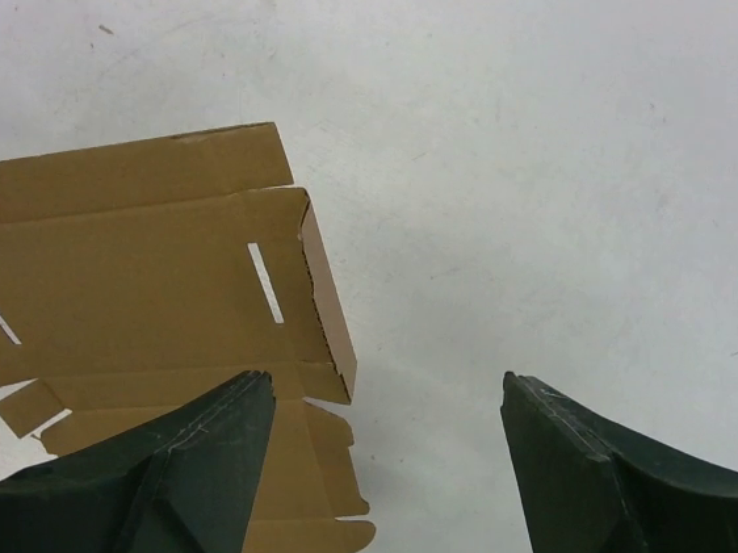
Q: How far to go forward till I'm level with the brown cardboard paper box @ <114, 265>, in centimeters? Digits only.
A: 5.6
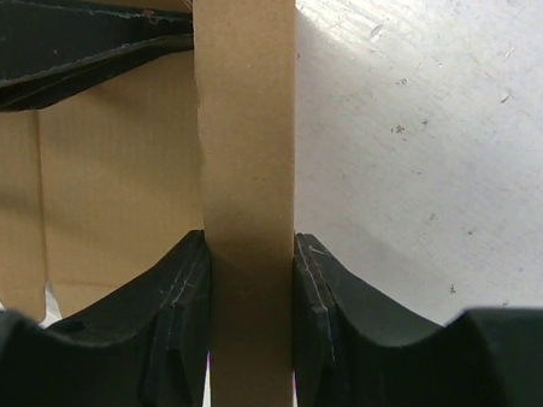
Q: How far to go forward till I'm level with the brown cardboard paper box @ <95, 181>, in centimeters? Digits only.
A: 4.2
